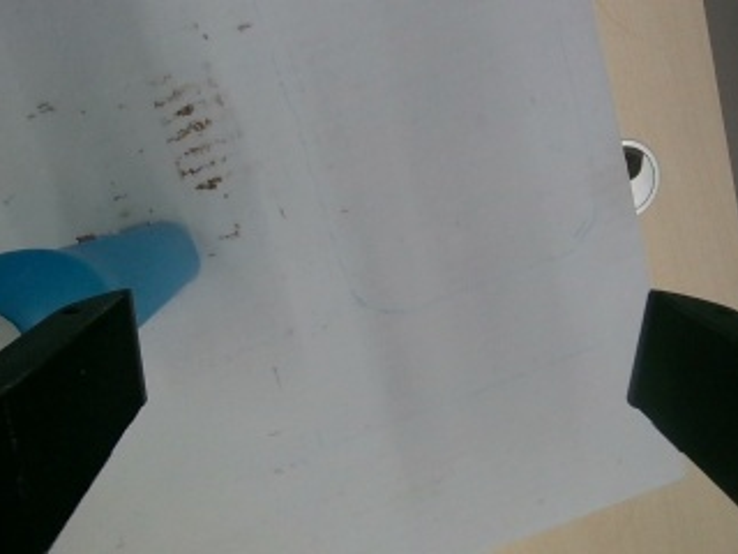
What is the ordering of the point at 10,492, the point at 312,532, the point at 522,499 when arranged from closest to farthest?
the point at 10,492 < the point at 312,532 < the point at 522,499

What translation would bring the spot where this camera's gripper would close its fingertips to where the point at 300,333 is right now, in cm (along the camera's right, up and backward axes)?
(-4.7, -3.1, -21.5)

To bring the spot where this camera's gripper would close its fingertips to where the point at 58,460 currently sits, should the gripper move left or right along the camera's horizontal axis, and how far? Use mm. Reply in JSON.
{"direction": "left", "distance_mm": 46}

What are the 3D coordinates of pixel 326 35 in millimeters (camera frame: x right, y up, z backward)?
(-26, 146, -302)

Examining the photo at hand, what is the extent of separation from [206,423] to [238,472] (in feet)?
0.14

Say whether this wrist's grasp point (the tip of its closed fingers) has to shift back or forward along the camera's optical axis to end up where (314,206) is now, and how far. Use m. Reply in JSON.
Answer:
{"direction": "forward", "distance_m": 0.204}

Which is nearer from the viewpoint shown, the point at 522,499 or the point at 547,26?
the point at 547,26

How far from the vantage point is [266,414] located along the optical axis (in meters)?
0.33

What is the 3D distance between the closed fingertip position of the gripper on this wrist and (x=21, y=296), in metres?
0.11

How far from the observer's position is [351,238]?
323mm

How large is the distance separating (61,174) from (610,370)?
0.39 metres

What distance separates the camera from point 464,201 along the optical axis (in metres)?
0.33

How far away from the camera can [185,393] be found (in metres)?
0.32

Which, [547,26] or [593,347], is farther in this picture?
[593,347]

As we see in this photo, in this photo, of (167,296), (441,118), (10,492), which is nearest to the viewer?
(10,492)

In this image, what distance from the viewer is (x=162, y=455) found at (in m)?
0.33

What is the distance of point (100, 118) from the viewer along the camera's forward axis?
0.943ft

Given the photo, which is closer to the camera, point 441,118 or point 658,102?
point 441,118

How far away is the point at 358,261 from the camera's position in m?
0.33

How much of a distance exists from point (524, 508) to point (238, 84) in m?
0.35

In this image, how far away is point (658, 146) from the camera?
36.5cm

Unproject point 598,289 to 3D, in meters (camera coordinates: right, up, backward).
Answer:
(0.158, -0.009, -0.357)

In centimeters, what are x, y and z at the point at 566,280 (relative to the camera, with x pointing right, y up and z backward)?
(13.5, -0.2, -35.2)

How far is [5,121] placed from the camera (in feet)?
0.92

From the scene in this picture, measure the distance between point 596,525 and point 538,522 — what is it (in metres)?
0.05

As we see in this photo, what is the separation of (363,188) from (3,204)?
0.22m

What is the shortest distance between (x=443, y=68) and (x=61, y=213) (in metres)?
0.25
